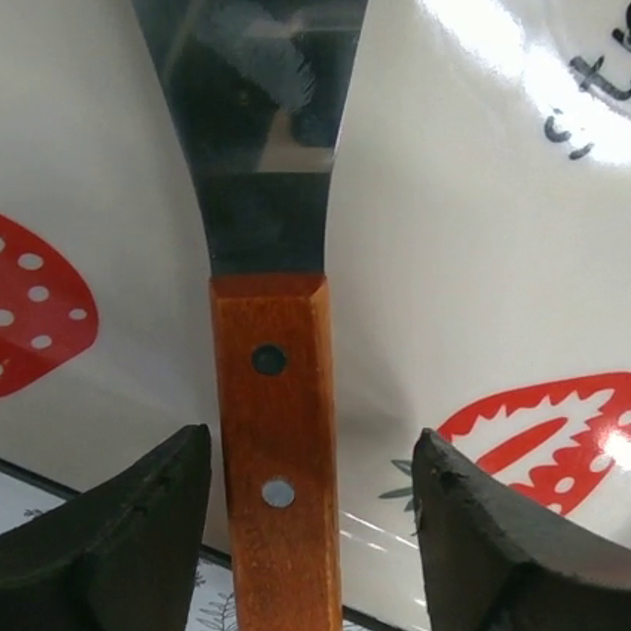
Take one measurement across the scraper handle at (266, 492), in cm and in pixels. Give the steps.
Actual span ≈ 2.2 cm
Edges: (227, 494), (336, 489)
Apparent span = √((336 − 227)² + (494 − 489)²) = 109 px
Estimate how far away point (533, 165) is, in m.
0.126
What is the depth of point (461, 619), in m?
0.092
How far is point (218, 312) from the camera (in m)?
0.117
